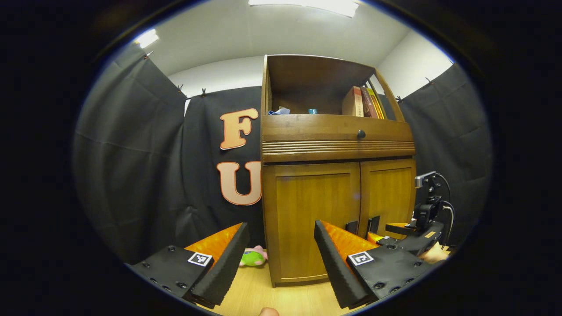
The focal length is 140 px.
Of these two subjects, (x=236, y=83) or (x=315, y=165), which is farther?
(x=236, y=83)

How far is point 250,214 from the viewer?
85.7cm

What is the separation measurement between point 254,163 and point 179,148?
556 mm

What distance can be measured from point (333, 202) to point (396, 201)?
0.261 m

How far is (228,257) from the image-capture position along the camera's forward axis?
7.4 centimetres

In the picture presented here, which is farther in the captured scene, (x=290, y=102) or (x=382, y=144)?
(x=290, y=102)

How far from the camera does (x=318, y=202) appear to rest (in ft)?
1.165

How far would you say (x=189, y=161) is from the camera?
0.816 meters

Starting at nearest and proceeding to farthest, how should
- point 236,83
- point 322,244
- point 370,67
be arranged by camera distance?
point 322,244
point 370,67
point 236,83

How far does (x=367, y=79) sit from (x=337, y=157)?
2.295 ft

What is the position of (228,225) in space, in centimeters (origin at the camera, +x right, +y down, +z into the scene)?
(-37.5, 53.2, 85.3)

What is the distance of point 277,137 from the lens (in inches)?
14.46

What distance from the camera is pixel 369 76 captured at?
56.0cm

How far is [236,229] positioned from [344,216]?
335mm

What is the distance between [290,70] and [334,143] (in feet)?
1.877

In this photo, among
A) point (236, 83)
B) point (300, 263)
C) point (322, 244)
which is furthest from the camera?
point (236, 83)

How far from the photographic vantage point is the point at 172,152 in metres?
0.727

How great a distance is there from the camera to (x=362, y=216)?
1.136 ft

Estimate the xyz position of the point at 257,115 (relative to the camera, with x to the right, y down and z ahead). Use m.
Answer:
(-0.156, -0.346, 0.917)

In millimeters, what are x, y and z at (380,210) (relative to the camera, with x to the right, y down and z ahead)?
(327, 189, 347)

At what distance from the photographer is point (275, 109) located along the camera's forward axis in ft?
2.665

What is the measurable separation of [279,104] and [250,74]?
956mm

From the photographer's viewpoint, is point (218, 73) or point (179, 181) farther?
point (218, 73)
